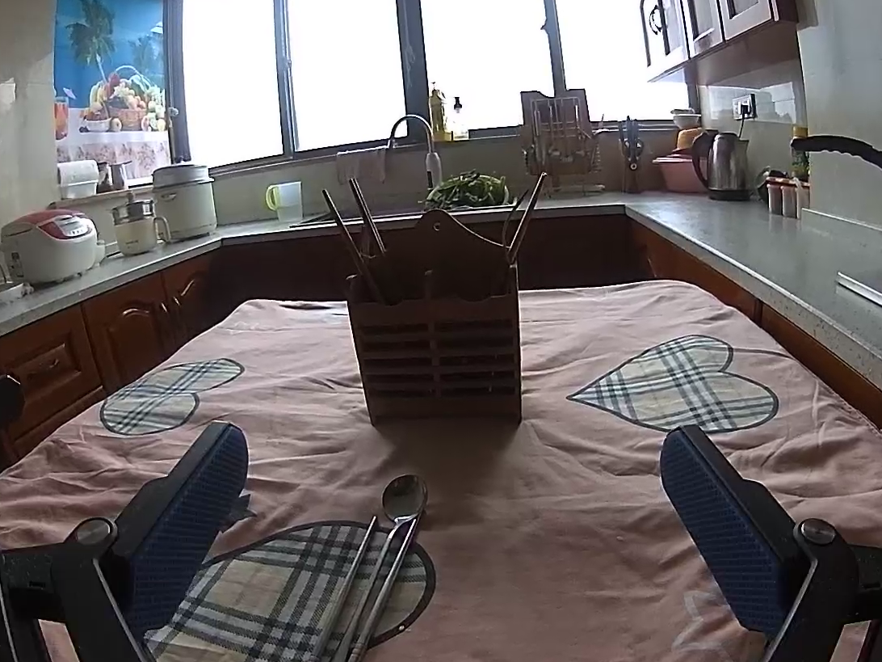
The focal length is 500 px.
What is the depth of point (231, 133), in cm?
242.1
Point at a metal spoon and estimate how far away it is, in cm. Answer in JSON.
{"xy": [406, 495], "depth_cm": 32.7}
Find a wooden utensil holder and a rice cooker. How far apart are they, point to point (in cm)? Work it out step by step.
Wooden utensil holder: at (433, 356), depth ~ 43.2 cm
Rice cooker: at (47, 246), depth ~ 108.5 cm
Difference in the image plane ~ 116.2 cm
Depth difference = 108.5 - 43.2 = 65.3 cm
Distance = sqrt(difference in the image plane**2 + depth difference**2) = sqrt(116.2**2 + 65.3**2) = 133.3 cm
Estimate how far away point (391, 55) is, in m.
2.235
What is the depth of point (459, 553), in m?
0.276
